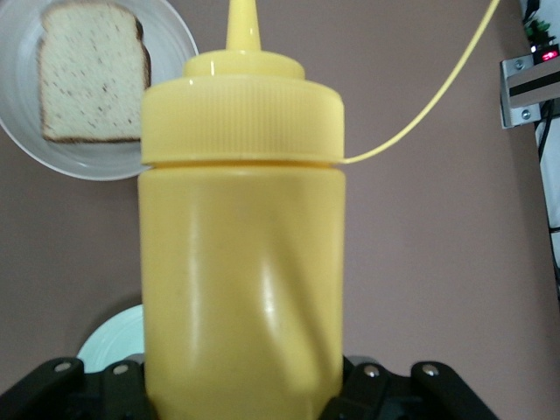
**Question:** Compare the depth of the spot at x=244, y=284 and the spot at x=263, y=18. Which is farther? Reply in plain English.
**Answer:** The farther one is the spot at x=263, y=18.

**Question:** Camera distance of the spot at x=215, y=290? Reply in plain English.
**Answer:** Its depth is about 7.9cm.

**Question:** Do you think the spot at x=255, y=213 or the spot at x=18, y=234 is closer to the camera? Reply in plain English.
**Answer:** the spot at x=255, y=213

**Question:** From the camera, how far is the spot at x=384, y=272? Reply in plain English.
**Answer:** About 41.2cm from the camera.

